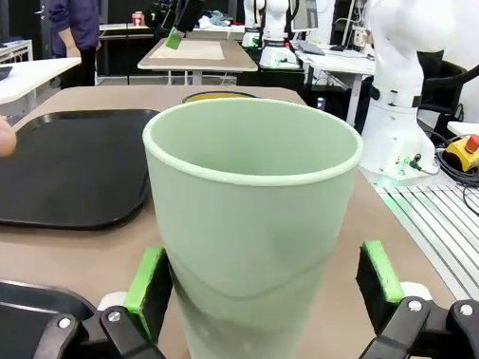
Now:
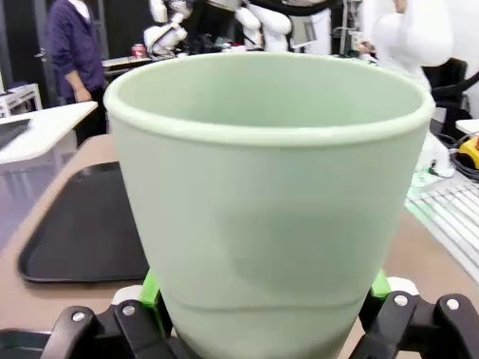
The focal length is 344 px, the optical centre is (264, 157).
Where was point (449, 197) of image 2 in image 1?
[429, 194]
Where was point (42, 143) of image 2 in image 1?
[16, 90]
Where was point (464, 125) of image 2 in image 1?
[455, 127]
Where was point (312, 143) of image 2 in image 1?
moved
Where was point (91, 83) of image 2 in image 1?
[84, 42]
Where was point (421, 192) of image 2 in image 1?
[400, 185]
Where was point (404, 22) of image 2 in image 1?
[406, 3]
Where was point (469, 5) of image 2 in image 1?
[476, 14]
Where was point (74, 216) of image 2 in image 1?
[23, 159]
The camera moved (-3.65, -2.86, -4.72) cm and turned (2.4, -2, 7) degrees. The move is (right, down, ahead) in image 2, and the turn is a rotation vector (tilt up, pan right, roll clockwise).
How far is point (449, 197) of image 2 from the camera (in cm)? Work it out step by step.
Match in image 1: (429, 194)
Lens distortion: too large to triangulate
Estimated depth: about 73.3 cm
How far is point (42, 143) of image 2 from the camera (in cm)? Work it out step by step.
Match in image 1: (16, 90)
Lens distortion: too large to triangulate
Estimated depth: about 83.8 cm
